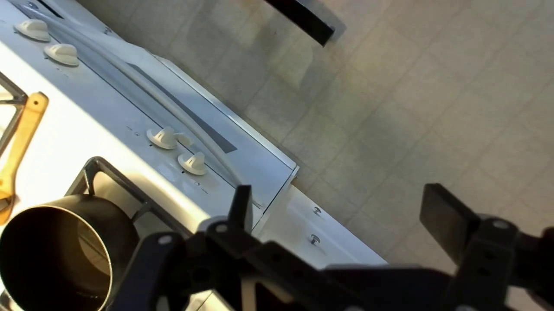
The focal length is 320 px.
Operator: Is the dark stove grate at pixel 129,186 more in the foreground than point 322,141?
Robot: yes
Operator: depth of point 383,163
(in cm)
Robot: Maybe 135 cm.
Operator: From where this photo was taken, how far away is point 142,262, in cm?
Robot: Roughly 10 cm.
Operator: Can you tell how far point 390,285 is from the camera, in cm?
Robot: Close to 9 cm.
